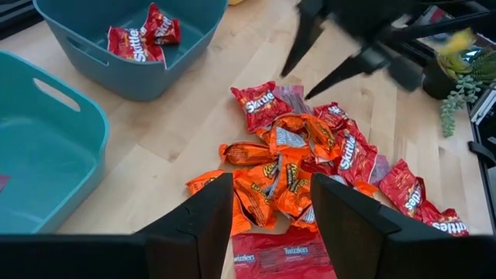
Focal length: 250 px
Q: Using the camera on the wrist, should the hand be nudged up or down to point right at the red packet @ (287, 256)? Answer in a sentence.
A: Going by the hand-eye camera, the hand must shift toward the red packet @ (287, 256) down.
Q: how much left or right till im lined up with the red packet @ (287, 256)
Answer in a sentence.
A: Measured left/right from the fingertips, the red packet @ (287, 256) sits 1.1 inches to the right.
Q: In which lateral direction, left or right, does the smooth teal plastic bin @ (54, 134) sit relative to the gripper? Answer in a sentence.
A: Measured against the claw, the smooth teal plastic bin @ (54, 134) lies left.
Q: Is the red wrapper @ (264, 107) inside 17 inches of the manipulator's finger tips?
A: yep
Q: Ignoring left-right and up-down, how far ahead of the fingers along the gripper's pointing direction is the red packet @ (287, 256)? Answer in a sentence.
A: The along-axis distance from the fingertips to the red packet @ (287, 256) works out to 4.2 inches.
